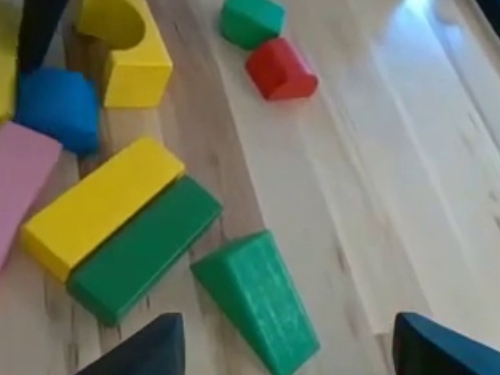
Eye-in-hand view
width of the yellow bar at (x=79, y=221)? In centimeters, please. A gripper closing on the yellow bar at (x=79, y=221) needs an opening of about 2.5 centimeters.
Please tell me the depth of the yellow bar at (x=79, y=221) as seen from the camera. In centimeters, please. In this image, the depth of the yellow bar at (x=79, y=221) is roughly 20.4 centimeters.
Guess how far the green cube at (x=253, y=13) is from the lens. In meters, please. The z-distance from the camera to the green cube at (x=253, y=13) is 0.310 meters.
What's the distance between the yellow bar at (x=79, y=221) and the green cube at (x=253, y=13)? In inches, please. The green cube at (x=253, y=13) lies at a distance from the yellow bar at (x=79, y=221) of about 7.1 inches.
